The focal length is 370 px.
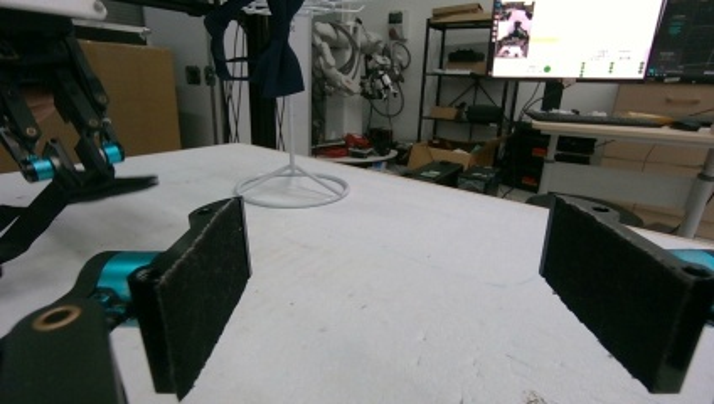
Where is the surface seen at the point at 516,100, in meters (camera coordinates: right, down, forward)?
(1.280, -0.815, 2.944)

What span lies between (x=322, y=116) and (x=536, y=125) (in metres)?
2.322

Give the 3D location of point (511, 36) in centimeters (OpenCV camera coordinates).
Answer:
(65.6, -70.5, 155.4)

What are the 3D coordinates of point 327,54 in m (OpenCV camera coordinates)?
(-0.233, -1.142, 2.850)

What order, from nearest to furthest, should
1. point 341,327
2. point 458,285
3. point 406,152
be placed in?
point 341,327
point 458,285
point 406,152

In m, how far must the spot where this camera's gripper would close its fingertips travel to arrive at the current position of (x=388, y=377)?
0.100

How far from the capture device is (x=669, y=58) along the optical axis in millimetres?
1408

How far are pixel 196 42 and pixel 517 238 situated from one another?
2336 mm

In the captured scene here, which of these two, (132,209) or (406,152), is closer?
(132,209)

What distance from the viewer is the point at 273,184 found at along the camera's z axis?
47.6cm

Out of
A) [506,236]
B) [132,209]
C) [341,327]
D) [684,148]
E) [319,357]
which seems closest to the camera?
[319,357]

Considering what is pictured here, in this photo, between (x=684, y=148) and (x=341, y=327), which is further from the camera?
(x=684, y=148)

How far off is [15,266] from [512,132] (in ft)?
9.407

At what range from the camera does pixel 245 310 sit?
0.721 ft

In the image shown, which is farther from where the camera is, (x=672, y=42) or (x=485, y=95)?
(x=485, y=95)

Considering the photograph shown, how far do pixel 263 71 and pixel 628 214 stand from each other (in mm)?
1165

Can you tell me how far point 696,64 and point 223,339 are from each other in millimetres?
1892

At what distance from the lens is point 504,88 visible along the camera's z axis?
2.741 m

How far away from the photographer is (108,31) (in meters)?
1.865

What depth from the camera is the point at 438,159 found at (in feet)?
8.786

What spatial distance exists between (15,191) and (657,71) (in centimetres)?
194.1

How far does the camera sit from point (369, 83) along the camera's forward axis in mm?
3126

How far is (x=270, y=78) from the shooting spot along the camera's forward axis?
338 millimetres

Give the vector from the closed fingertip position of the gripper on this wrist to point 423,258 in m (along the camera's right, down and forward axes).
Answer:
(0.044, 0.039, 0.180)

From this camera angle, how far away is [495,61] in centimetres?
160.6

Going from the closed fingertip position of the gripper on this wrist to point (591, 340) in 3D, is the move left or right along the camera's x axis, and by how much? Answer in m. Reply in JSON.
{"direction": "right", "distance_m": 0.122}

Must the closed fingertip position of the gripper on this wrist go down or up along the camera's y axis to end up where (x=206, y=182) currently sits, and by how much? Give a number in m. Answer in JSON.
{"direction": "up", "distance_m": 0.030}
